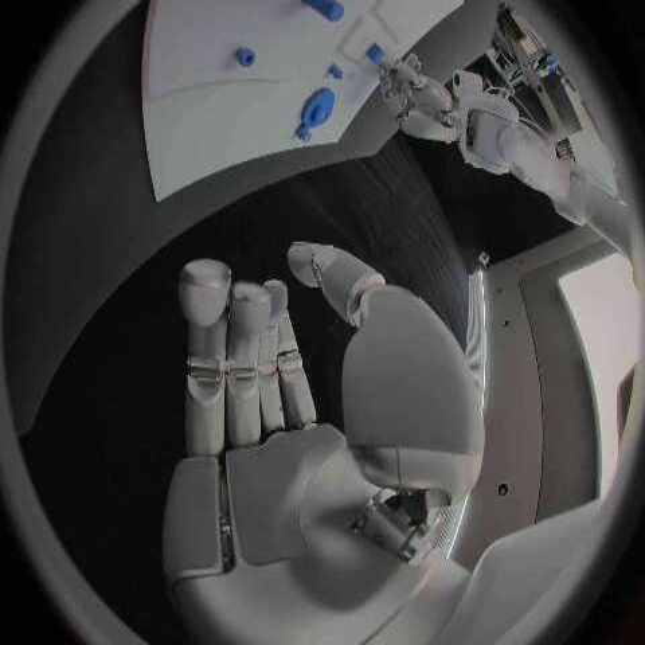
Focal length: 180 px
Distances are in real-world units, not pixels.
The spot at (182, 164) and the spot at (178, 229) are 0.111 m apart.
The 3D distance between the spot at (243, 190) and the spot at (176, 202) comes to 0.142 m.
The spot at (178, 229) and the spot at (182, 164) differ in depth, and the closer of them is the spot at (182, 164).
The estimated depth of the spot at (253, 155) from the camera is 0.232 m.
